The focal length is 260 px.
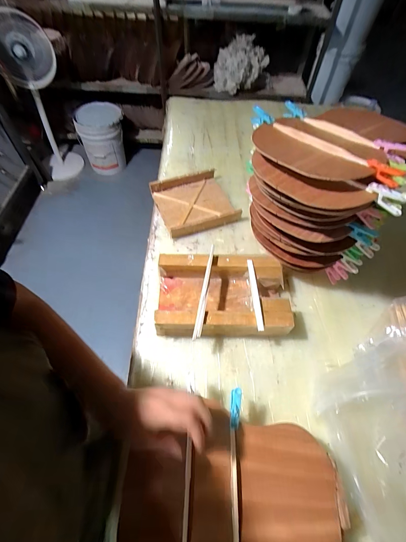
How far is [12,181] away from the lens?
1.670m

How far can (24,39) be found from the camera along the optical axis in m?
1.556

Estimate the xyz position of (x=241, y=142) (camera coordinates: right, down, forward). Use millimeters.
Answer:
(138, -460, 952)

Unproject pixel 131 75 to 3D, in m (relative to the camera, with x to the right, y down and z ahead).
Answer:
(-0.574, -1.568, 2.128)

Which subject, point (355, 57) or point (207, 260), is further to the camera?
point (355, 57)

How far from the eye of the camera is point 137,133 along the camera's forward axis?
231.3 centimetres

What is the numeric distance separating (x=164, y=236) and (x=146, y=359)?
1.077ft

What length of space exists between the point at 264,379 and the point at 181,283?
26.6 centimetres

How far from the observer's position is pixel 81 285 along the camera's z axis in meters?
2.307

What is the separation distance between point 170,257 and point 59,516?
17.30 inches

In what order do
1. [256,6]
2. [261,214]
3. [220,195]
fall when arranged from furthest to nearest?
[256,6], [220,195], [261,214]

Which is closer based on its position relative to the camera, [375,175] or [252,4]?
[375,175]

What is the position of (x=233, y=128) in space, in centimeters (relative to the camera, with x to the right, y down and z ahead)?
(12.0, -56.2, 104.3)

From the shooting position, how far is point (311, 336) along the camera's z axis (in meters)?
0.565

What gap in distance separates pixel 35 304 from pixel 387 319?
2.131ft

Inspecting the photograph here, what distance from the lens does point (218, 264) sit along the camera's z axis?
58.9cm

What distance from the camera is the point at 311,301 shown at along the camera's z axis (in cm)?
61.2

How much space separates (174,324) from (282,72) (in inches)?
74.98

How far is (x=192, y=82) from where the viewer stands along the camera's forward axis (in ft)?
5.208

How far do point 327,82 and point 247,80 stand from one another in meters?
0.525

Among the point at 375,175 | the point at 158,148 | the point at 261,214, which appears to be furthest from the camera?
the point at 158,148

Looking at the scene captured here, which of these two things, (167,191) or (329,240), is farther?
(167,191)

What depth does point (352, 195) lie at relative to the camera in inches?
15.72
